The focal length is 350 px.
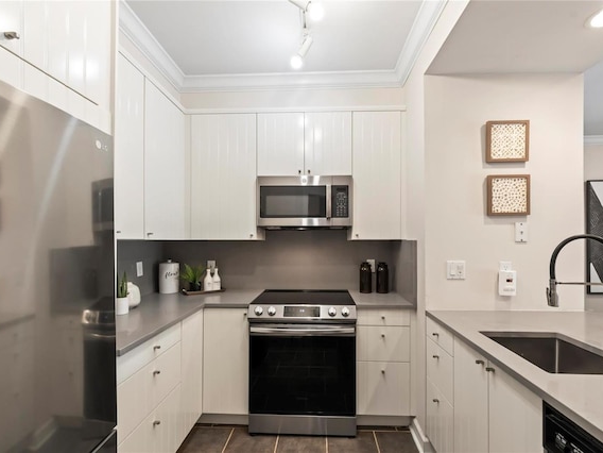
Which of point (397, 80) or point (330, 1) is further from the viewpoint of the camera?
point (397, 80)

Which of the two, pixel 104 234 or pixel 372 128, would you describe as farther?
pixel 372 128

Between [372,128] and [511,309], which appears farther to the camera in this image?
[372,128]

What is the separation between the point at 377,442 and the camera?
2.28m

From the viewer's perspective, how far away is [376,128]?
8.82ft

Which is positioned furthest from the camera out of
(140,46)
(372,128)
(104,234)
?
(372,128)

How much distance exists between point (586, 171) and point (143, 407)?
16.2 feet

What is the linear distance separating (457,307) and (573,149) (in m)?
1.19

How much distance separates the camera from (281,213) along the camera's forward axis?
2.71 m

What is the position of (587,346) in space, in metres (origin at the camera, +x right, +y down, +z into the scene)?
(1.18, 0.49, 1.39)

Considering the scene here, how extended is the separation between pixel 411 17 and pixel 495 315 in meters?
1.81

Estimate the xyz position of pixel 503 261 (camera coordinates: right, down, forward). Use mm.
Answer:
(1235, 210, 2081)

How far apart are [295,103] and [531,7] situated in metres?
1.72

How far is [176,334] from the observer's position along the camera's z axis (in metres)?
2.04

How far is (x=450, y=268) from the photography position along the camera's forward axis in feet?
6.93

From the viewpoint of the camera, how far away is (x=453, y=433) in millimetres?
1678

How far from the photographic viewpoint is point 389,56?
2506mm

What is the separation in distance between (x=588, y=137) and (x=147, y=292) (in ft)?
16.4

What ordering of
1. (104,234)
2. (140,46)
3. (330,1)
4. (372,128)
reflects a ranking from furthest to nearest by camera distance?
(372,128)
(140,46)
(330,1)
(104,234)

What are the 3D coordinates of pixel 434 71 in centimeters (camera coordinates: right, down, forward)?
(81, -94, 208)

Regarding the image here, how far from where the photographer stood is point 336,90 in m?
2.81

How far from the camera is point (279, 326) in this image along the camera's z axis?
237cm

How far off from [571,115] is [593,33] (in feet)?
1.77
